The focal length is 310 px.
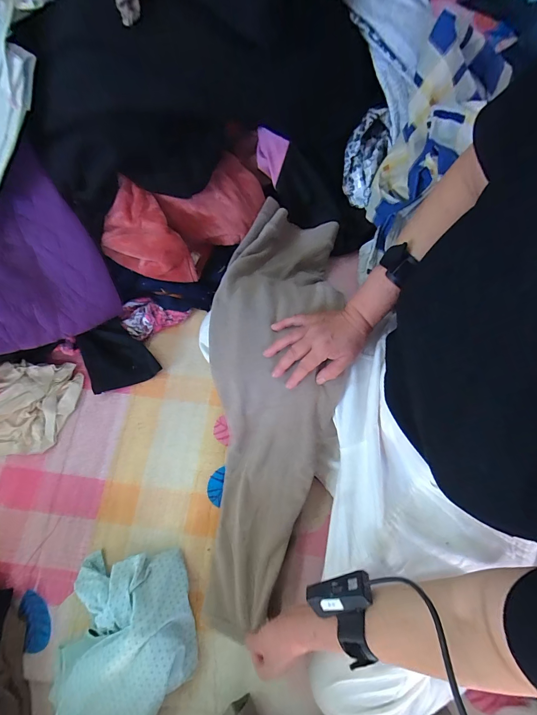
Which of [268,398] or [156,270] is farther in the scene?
[156,270]

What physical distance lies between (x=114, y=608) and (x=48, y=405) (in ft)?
1.243

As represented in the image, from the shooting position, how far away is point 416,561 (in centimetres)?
34.7

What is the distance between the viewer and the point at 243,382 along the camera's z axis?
0.470 metres

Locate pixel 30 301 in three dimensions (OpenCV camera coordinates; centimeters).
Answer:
(-39.7, -8.3, 54.4)

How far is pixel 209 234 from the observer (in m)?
0.642

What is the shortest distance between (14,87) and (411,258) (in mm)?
648

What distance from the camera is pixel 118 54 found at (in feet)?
1.697

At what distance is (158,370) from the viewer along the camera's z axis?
0.628 meters

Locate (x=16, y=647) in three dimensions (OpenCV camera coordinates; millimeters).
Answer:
(-405, 471, 449)

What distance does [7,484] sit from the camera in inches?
21.88

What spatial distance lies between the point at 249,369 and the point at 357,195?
0.469m

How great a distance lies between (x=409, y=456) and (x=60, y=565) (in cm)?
59.7

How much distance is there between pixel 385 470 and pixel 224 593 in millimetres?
303

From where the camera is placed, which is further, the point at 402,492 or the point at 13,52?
the point at 13,52

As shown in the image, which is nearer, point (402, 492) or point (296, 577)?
point (402, 492)

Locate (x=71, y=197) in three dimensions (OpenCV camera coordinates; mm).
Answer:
(-327, -256, 565)

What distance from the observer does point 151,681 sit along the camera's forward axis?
0.381m

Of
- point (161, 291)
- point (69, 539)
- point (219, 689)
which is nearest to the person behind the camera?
point (219, 689)

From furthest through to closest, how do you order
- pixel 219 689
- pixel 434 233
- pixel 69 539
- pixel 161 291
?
1. pixel 161 291
2. pixel 69 539
3. pixel 219 689
4. pixel 434 233

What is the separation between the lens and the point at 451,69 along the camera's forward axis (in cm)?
58.6

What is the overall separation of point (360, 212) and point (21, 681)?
1.044 metres

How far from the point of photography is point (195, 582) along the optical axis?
48.2cm
